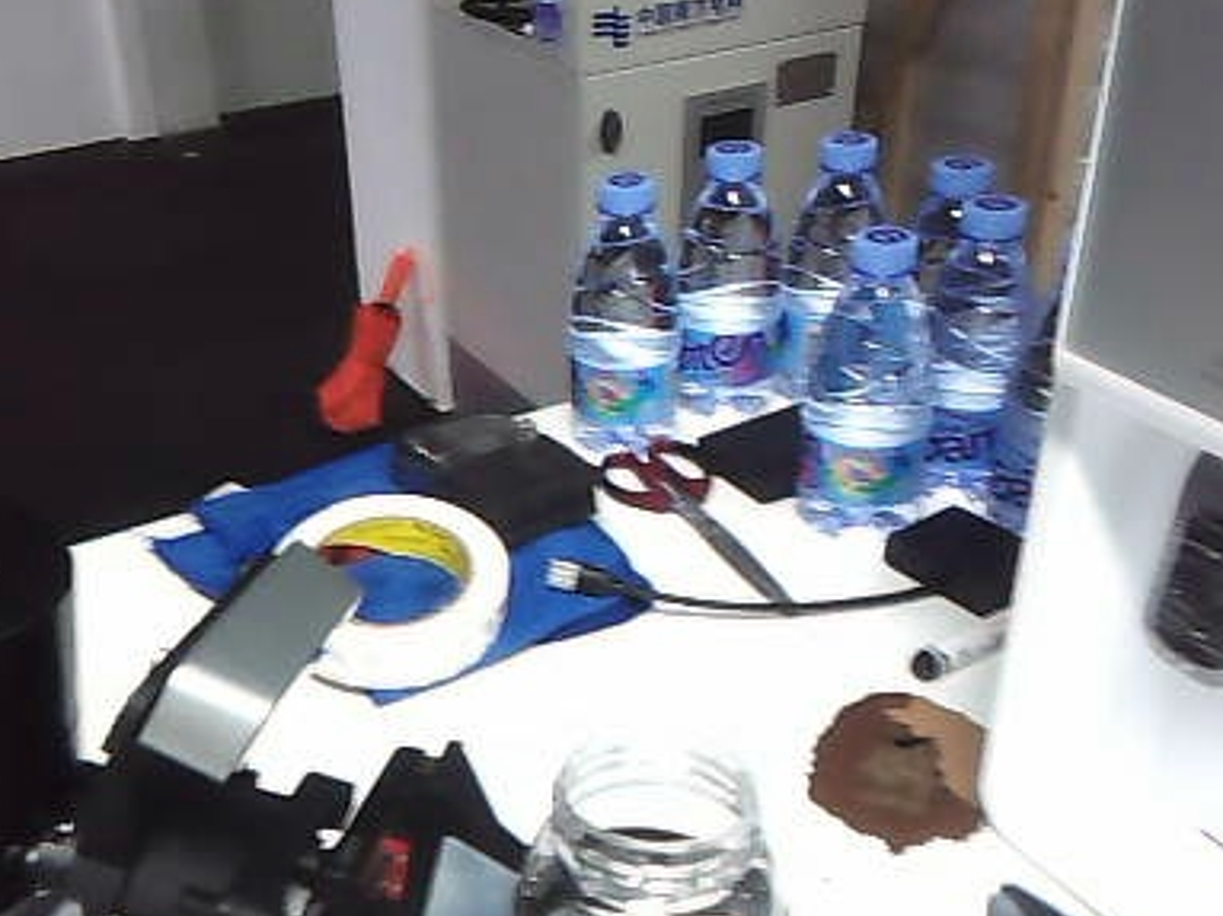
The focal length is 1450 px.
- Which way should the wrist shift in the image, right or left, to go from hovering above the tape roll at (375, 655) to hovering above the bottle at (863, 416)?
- right
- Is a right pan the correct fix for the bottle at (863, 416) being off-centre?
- yes
